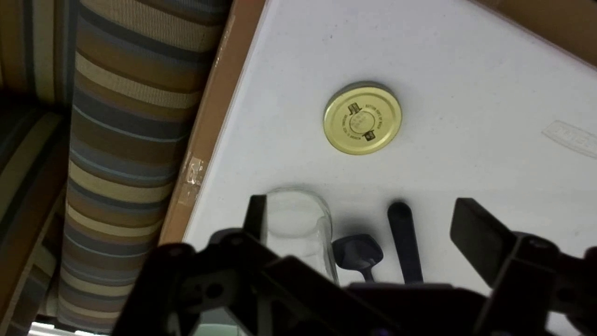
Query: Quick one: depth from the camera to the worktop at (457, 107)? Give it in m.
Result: 0.299 meters
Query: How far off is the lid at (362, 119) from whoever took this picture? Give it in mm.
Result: 298 millimeters
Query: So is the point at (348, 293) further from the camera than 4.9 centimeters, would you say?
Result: yes
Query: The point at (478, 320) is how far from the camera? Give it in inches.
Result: 3.0 inches
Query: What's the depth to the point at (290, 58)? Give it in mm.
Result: 275 millimeters
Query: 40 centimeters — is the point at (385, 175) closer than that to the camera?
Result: yes
